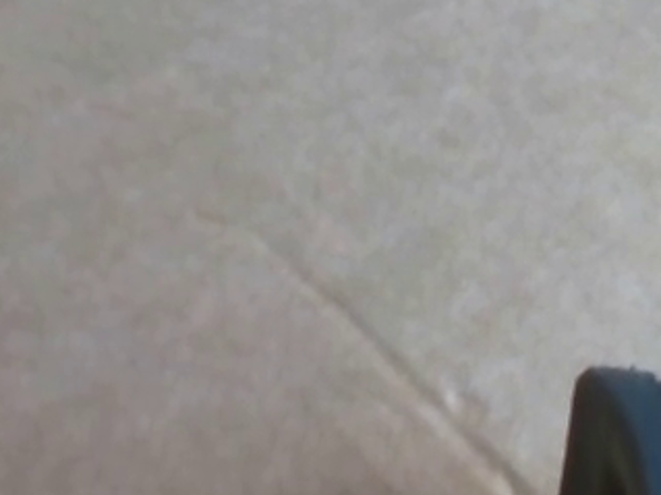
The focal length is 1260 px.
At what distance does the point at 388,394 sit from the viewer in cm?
19.2

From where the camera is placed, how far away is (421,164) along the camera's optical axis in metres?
0.22

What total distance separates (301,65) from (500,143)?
37mm

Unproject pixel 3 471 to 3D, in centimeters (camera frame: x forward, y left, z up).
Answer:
(17.0, 4.5, -3.1)

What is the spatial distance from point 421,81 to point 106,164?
61 millimetres

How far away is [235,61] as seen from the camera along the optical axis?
221 millimetres

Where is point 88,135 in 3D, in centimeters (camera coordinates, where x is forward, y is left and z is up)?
(20.4, 4.0, 1.8)

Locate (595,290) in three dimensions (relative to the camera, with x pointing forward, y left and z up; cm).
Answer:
(21.2, -4.3, -0.7)

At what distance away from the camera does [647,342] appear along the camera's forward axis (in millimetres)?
210

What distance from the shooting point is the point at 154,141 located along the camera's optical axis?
0.678 ft

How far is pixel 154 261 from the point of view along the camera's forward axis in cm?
19.4

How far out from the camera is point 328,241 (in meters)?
0.20

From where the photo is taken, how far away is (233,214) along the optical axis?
203mm

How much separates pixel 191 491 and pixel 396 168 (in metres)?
0.07

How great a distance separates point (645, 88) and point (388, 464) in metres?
0.10

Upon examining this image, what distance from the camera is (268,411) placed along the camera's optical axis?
0.609 ft

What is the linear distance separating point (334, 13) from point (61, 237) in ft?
0.24

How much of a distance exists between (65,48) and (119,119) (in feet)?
0.06
